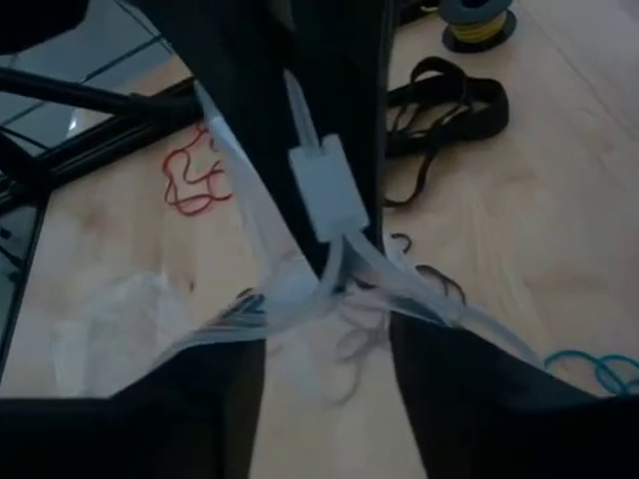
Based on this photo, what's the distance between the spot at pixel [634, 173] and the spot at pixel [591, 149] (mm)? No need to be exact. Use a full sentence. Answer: Measured in 3D, the distance from the spot at pixel [634, 173] to the spot at pixel [591, 149] is 34 millimeters.
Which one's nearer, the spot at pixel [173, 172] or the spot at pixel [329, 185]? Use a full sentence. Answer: In the comparison between the spot at pixel [173, 172] and the spot at pixel [329, 185], the closer to the camera is the spot at pixel [329, 185].
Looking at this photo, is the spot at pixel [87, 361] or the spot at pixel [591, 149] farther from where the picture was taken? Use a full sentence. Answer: Of the spot at pixel [87, 361] and the spot at pixel [591, 149], the more distant from the viewpoint is the spot at pixel [87, 361].
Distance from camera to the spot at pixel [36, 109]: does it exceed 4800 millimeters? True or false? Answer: false
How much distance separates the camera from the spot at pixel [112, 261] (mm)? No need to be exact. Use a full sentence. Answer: The spot at pixel [112, 261] appears at a camera distance of 461 millimeters.
